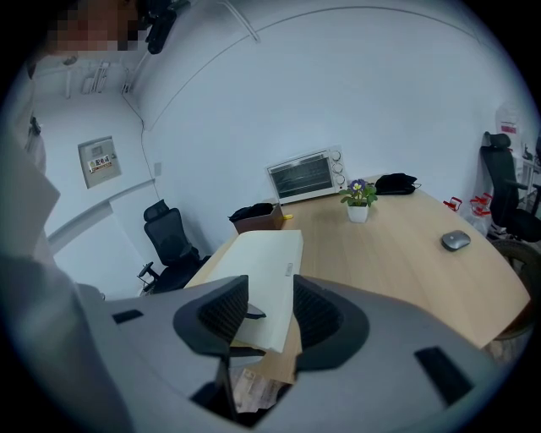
> What's the distance to the spot @ column 266, row 254 from the camera position?
33.7 centimetres
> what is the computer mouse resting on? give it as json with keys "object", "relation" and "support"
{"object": "computer mouse", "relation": "on", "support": "wooden table"}
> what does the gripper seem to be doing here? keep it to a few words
handling a pale, flat boxy object
> Could you tell me how far apart the black office chair @ column 170, row 241 and the toaster oven @ column 305, row 176 really are?
150.0 centimetres
> How far into the scene is the black office chair @ column 170, row 241, counting from the camera?
120.3 centimetres
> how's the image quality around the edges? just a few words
dark, rounded fisheye corners
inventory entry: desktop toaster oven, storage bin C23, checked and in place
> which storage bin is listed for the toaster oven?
the toaster oven is listed under storage bin C23.
